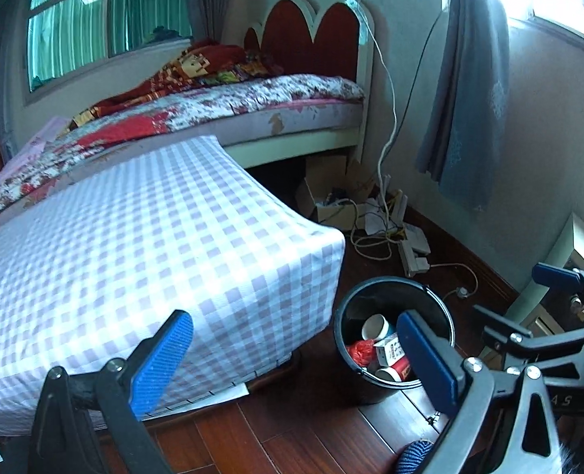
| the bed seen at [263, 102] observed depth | 0.738 m |
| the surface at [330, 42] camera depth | 0.922 m |
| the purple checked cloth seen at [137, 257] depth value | 0.260 m |
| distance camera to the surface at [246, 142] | 0.788 m |
